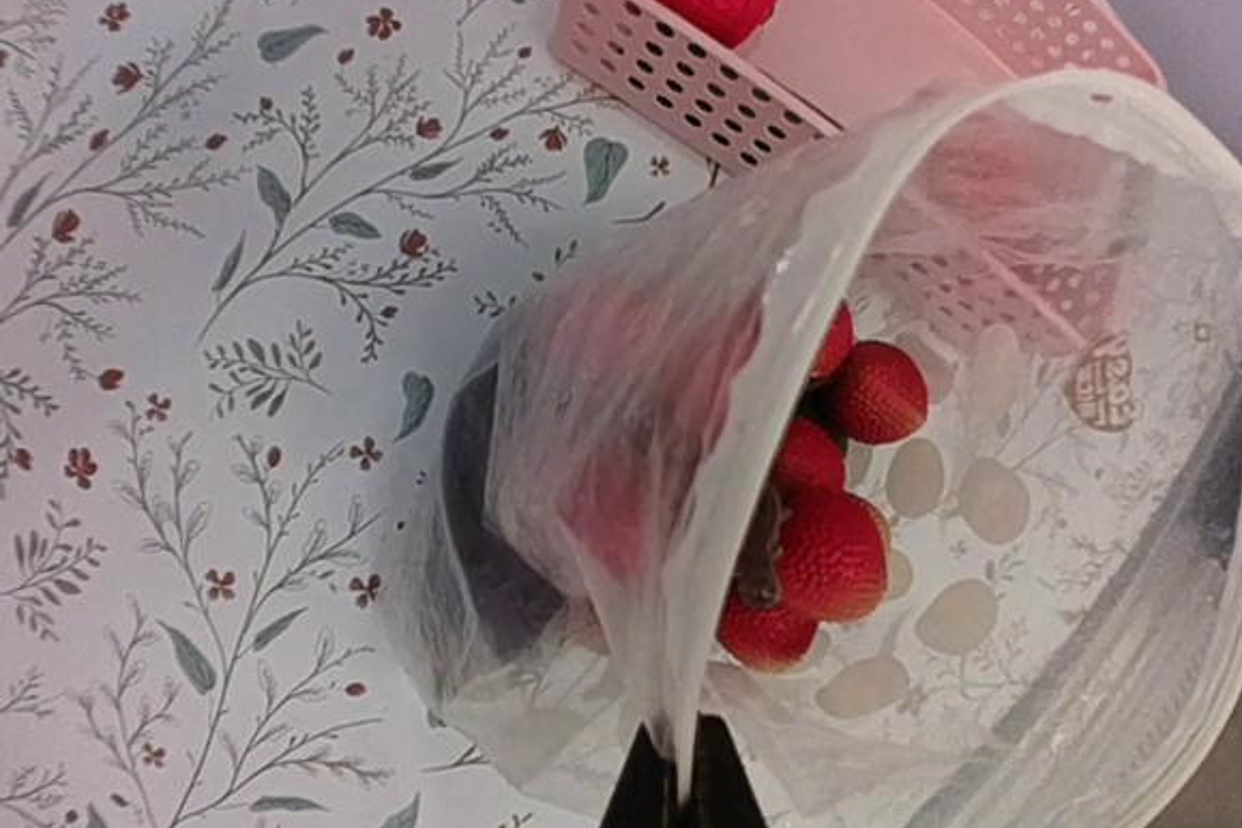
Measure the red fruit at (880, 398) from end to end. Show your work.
Real size: about 3.4 cm
Endpoints: (855, 439), (907, 355)
Size in the image = sqrt((907 - 855)^2 + (439 - 355)^2) = 99 px
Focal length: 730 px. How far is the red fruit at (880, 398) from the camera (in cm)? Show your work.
Distance from the camera = focal length * real size / size in the image = 730 * 3.4 / 99 = 25.1 cm
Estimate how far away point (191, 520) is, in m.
0.244
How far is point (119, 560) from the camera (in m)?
0.231
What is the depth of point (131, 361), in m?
0.243
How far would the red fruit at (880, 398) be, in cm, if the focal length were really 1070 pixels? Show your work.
Distance from the camera = focal length * real size / size in the image = 1070 * 3.4 / 99 = 36.7 cm
